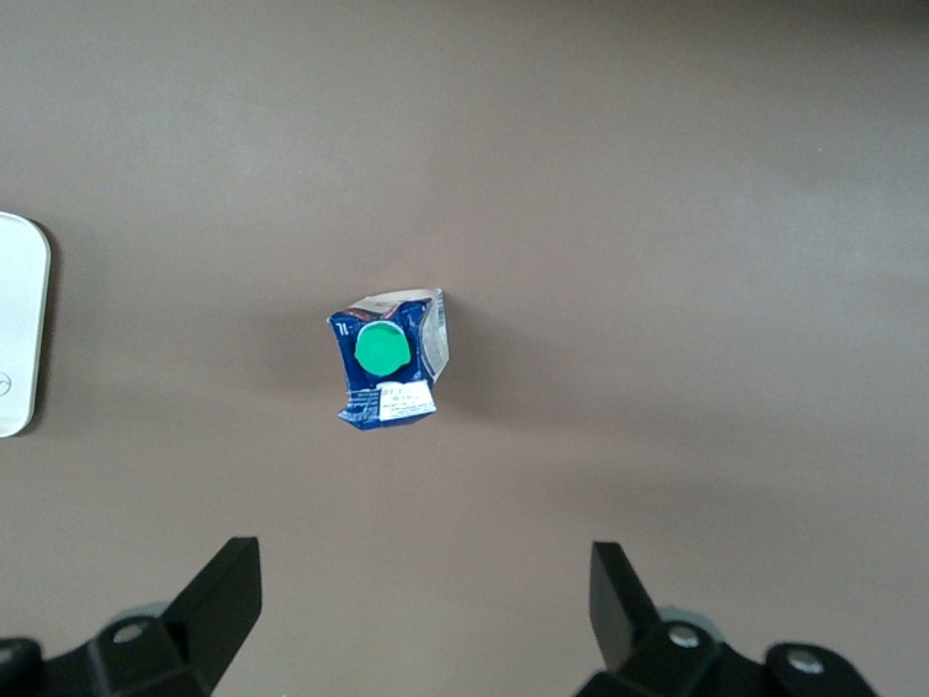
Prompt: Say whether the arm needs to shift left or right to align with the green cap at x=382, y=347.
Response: left

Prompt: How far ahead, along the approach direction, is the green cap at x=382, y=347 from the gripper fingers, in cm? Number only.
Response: 19.2

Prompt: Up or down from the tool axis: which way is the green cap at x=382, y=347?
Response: up

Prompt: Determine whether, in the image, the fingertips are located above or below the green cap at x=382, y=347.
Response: below

